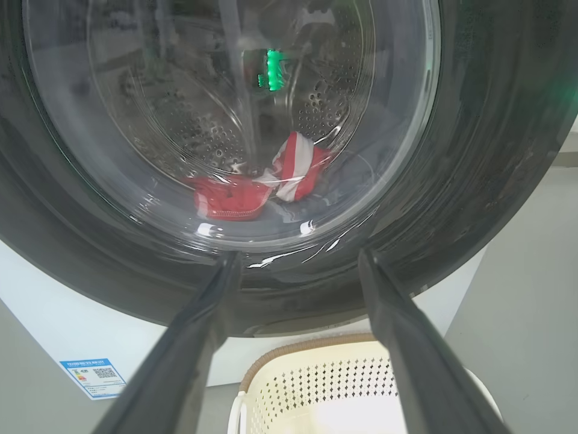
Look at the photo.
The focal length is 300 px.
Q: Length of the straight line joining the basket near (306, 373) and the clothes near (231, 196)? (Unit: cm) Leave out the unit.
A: 29.5
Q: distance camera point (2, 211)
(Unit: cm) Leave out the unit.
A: 25.0
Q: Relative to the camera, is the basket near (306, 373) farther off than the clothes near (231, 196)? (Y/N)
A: Y
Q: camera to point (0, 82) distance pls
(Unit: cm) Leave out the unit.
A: 22.8
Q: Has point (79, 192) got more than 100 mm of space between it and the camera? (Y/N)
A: Y
